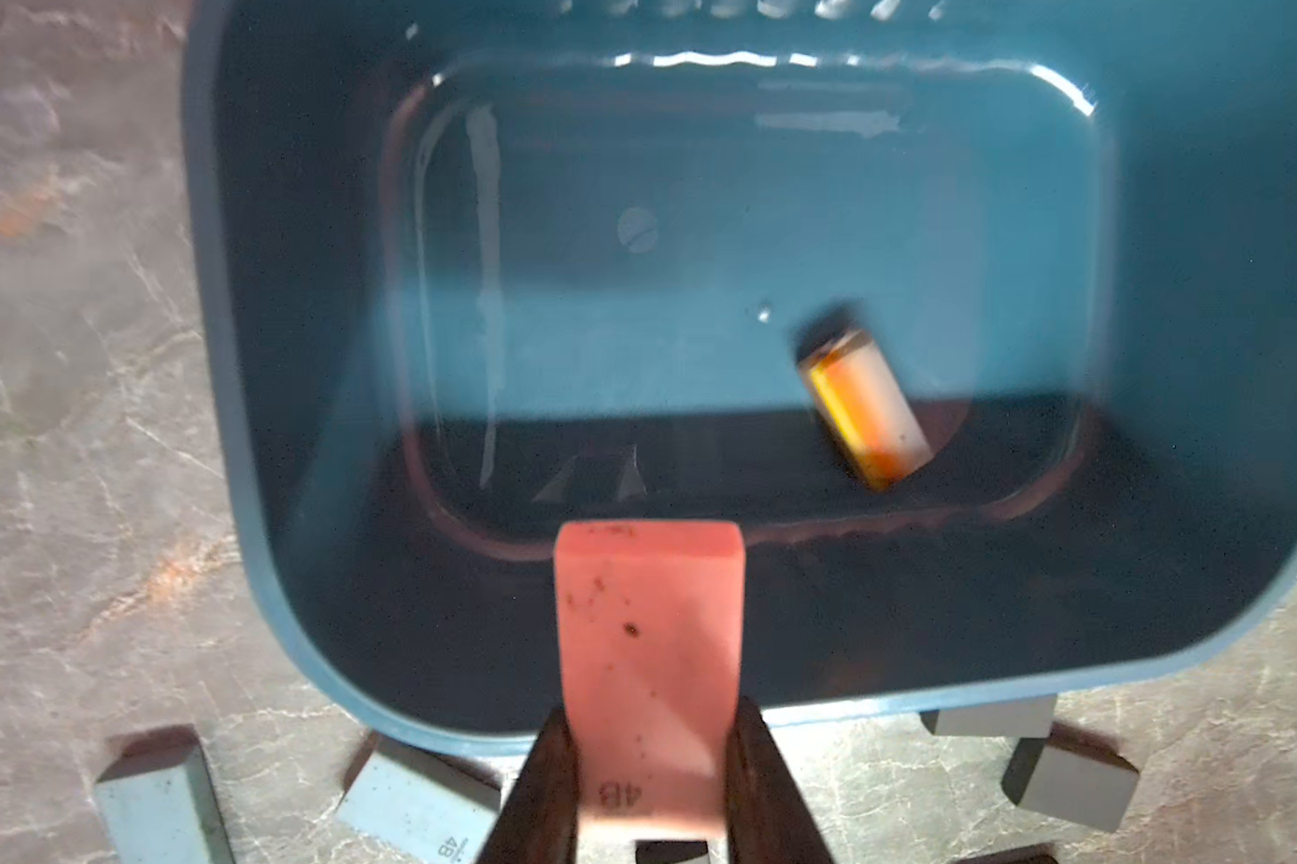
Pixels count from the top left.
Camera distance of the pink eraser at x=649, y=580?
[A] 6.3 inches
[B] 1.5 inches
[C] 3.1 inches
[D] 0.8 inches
[C] 3.1 inches

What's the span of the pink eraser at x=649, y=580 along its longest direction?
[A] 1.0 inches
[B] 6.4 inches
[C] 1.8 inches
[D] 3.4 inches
[C] 1.8 inches

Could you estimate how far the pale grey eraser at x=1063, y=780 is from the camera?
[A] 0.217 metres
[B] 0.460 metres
[A] 0.217 metres

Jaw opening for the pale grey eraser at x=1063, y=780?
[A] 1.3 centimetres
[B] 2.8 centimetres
[B] 2.8 centimetres

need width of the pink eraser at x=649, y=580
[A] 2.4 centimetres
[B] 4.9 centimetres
[A] 2.4 centimetres

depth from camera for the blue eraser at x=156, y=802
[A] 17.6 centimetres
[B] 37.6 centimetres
[A] 17.6 centimetres

